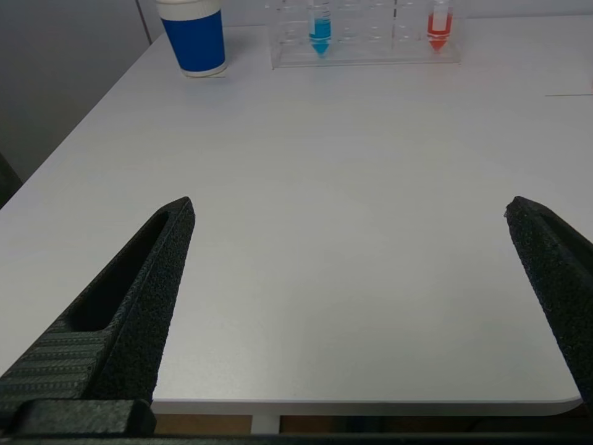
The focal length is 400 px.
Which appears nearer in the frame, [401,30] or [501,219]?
[501,219]

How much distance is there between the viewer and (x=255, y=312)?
9.65 inches

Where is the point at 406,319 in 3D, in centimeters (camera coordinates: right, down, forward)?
(6.5, 5.7, 23.1)

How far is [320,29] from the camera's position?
48.8cm

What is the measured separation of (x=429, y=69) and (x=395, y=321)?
14.25 inches

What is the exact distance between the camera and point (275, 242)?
11.27 inches

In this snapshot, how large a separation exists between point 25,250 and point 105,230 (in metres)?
0.057

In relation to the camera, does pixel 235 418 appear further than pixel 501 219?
No

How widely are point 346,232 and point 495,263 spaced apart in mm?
102

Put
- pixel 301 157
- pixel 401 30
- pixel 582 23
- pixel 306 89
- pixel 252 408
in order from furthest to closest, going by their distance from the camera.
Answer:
pixel 582 23 → pixel 401 30 → pixel 306 89 → pixel 301 157 → pixel 252 408

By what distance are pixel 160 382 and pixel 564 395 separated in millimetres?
208

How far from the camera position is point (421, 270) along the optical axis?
0.256 m

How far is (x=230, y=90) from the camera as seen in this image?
18.61 inches

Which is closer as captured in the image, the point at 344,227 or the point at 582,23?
the point at 344,227

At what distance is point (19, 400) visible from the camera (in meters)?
0.064

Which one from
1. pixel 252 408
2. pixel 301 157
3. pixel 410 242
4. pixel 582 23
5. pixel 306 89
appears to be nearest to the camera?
pixel 252 408

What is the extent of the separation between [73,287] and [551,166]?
1.245ft

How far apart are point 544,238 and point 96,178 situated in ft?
1.183

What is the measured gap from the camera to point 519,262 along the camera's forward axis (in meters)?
0.252

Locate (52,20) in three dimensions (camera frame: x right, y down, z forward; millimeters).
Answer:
(-408, -339, 685)

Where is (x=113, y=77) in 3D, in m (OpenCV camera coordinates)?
(-0.341, -0.271, 0.760)

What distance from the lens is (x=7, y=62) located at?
2.468ft

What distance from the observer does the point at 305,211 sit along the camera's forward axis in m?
0.307
